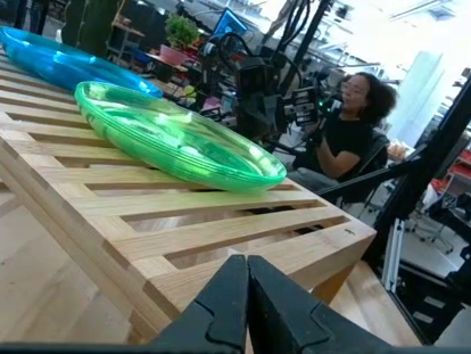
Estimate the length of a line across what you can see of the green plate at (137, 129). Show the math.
Actual size ≈ 13.9 cm
Edge pixels: (75, 95), (275, 185)
Apparent size = √((275 - 75)² + (185 - 95)²) = 219 px
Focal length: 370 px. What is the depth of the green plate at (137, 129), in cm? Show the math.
Distance from the camera = focal length · actual size / apparent size = 370 · 13.9 / 219 = 23.5 cm
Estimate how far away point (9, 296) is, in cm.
30.8
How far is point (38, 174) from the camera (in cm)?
14.9
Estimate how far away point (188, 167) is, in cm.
20.5
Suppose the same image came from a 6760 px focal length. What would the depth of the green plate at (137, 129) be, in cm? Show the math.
Distance from the camera = focal length · actual size / apparent size = 6760 · 13.9 / 219 = 429.1 cm
